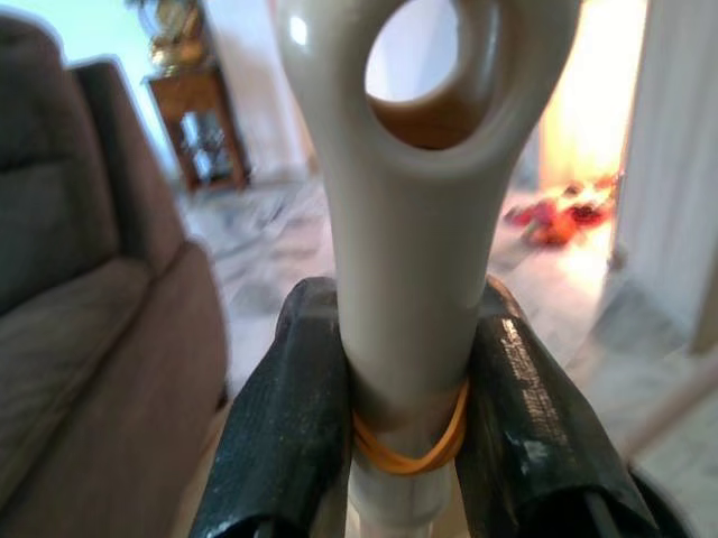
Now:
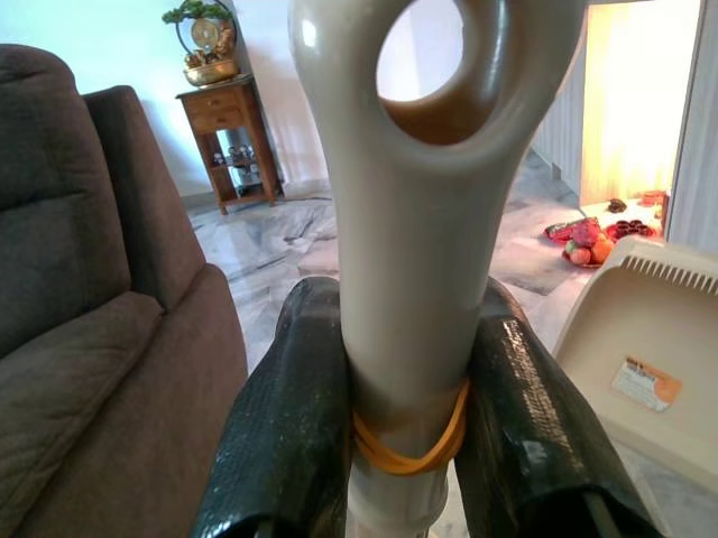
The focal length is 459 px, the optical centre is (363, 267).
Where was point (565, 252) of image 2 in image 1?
[527, 232]
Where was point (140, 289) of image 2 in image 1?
[130, 256]
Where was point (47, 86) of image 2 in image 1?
[36, 52]
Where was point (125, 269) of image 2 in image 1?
[114, 236]
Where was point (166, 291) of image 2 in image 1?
[155, 259]
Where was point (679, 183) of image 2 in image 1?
[628, 166]
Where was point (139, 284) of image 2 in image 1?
[129, 251]
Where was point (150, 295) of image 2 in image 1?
[140, 262]
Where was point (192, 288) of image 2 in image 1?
[178, 258]
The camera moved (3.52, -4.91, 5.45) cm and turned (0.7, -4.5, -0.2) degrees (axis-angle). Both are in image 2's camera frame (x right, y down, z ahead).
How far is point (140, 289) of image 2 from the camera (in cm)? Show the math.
In image 1: (130, 256)
Lens distortion: small
Corrected for the turn = (130, 256) rotated by (-0.7, 4.5, 0.2) degrees = (174, 261)
Disparity in x = 174 - 140 = 34 px
Pixels from centre = 174 - 363 = -189 px
Depth = (focal length * move right - pixels from centre * move ahead) / disparity = (459 * 3.52 - (-189) * 5.45) / 34 = (1615.68 - (-1030.05)) / 34 = 2645.73 / 34 = 77.8 cm
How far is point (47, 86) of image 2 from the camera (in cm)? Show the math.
In image 1: (36, 52)
Lens distortion: small
Corrected for the turn = (36, 52) rotated by (-0.7, 4.5, 0.2) degrees = (90, 68)
Disparity in x = 90 - 47 = 43 px
Pixels from centre = 90 - 363 = -273 px
Depth = (focal length * move right - pixels from centre * move ahead) / disparity = (459 * 3.52 - (-273) * 5.45) / 43 = (1615.68 - (-1487.85)) / 43 = 3103.53 / 43 = 72.2 cm
